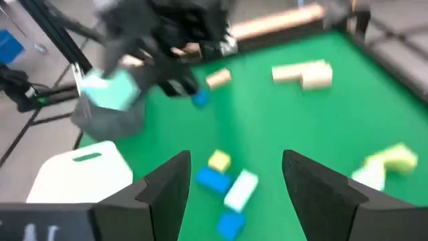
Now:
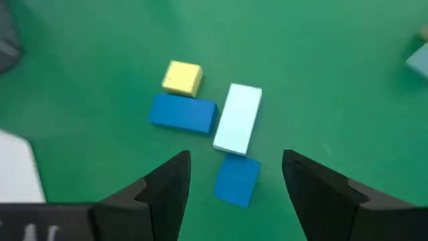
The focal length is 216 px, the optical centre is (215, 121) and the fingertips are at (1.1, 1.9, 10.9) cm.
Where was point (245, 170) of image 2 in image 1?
[237, 220]
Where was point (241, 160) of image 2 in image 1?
[236, 214]
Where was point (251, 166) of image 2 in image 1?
[241, 219]
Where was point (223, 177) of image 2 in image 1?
[224, 220]
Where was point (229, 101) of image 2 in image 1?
[238, 179]
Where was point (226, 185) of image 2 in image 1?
[224, 225]
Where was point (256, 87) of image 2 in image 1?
[255, 173]
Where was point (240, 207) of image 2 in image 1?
[228, 239]
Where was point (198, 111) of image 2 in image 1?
[221, 180]
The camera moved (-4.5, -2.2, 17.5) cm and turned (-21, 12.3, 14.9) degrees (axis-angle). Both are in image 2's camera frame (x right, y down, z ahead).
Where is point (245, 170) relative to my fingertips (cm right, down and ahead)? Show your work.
In image 1: (237, 220)
Lens distortion: small
Corrected for the turn = (237, 220) rotated by (21, -12.3, -14.9) degrees = (203, 133)
Disparity in x = 203 - 245 = -42 px
Pixels from centre = 203 - 215 = -12 px
Depth = (focal length * move right - pixels from centre * move ahead) / disparity = (216 * (-4.5) - (-12) * 17.5) / (-42) = (-972 - (-210)) / (-42) = -762 / (-42) = 18.1 cm
Right of the camera = (x - centre x) * depth / focal length = (245 - 215) * 18.1 / 216 = 2.5 cm
Down from the camera = (y - centre y) * depth / focal length = (170 - 121) * 18.1 / 216 = 4.1 cm
From the fingertips = (right, down, depth) - fingertips = (2.5, 4.1, 18.1) - (1.1, 1.9, 10.9) = (1.4, 2.2, 7.2) cm
Between the fingers? no
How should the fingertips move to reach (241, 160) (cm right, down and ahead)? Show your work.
In image 1: (236, 214)
Lens distortion: small
Corrected for the turn = (236, 214) rotated by (21, -12.3, -14.9) degrees = (201, 128)
Disparity in x = 201 - 241 = -40 px
Pixels from centre = 201 - 215 = -14 px
Depth = (focal length * move right - pixels from centre * move ahead) / disparity = (216 * (-4.5) - (-14) * 17.5) / (-40) = (-972 - (-245)) / (-40) = -727 / (-40) = 18.2 cm
Right of the camera = (x - centre x) * depth / focal length = (241 - 215) * 18.2 / 216 = 2.2 cm
Down from the camera = (y - centre y) * depth / focal length = (160 - 121) * 18.2 / 216 = 3.3 cm
From the fingertips = (right, down, depth) - fingertips = (2.2, 3.3, 18.2) - (1.1, 1.9, 10.9) = (1.1, 1.4, 7.3) cm
Between the fingers? no
